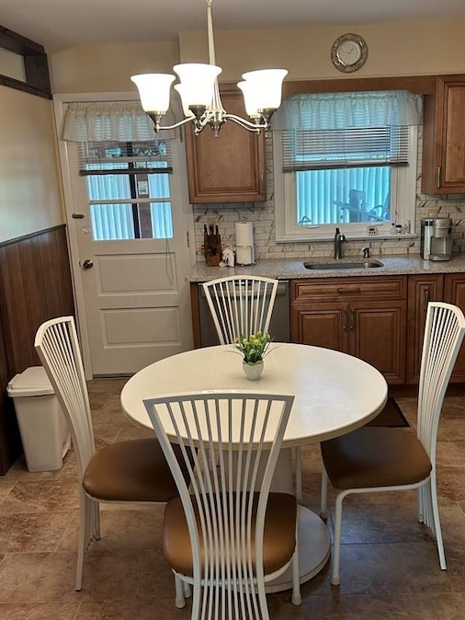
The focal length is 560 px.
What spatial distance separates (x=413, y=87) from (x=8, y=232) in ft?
9.16

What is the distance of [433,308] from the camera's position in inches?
95.1

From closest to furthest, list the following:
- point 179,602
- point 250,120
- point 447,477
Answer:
point 179,602
point 447,477
point 250,120

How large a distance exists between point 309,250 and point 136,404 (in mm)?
2523

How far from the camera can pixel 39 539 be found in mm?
2640

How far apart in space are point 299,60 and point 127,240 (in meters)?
1.82

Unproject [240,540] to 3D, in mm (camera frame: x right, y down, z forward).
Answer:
(25, 713, 1755)

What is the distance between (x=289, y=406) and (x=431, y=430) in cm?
99

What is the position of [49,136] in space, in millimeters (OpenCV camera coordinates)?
(-1319, -1250, 4074)

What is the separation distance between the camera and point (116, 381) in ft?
14.9

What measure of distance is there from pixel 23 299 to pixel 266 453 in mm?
2031

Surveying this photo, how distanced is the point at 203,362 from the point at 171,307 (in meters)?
1.98

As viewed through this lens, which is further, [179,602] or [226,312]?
[226,312]

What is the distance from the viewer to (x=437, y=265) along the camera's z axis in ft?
12.4

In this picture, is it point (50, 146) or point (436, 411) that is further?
point (50, 146)

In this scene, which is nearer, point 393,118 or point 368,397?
point 368,397

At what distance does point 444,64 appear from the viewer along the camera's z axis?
12.2 feet

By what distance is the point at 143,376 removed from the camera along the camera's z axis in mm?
2410

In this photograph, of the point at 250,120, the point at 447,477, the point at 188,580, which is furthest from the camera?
the point at 250,120

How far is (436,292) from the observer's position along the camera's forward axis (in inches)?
147

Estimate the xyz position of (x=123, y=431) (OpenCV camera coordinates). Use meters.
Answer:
(-0.70, 0.79, 3.69)

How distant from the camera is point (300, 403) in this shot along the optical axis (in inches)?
80.8

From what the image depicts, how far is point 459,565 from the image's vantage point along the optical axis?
2.31 m
